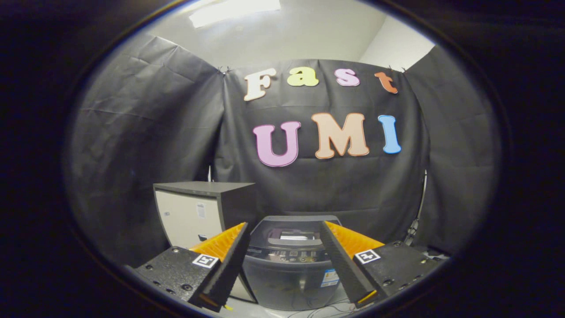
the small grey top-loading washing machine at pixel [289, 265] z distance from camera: 34.1 cm
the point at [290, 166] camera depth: 86.6 cm
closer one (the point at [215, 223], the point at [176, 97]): the point at [215, 223]
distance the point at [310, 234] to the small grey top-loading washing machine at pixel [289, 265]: 22.1 cm
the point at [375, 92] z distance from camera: 76.6 cm
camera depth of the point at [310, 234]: 54.0 cm
